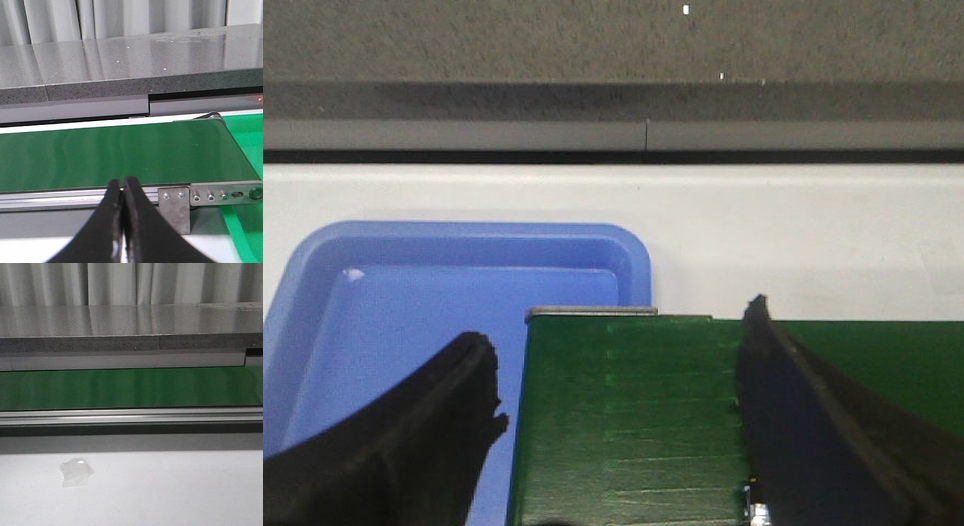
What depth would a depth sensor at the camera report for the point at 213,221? About 342mm
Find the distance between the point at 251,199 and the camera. About 297mm
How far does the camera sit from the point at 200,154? About 346mm
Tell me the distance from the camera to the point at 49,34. About 1162mm
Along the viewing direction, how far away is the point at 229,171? About 311mm
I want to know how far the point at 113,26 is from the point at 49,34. About 285mm
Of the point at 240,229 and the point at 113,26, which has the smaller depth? The point at 240,229
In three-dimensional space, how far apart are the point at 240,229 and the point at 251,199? About 34mm
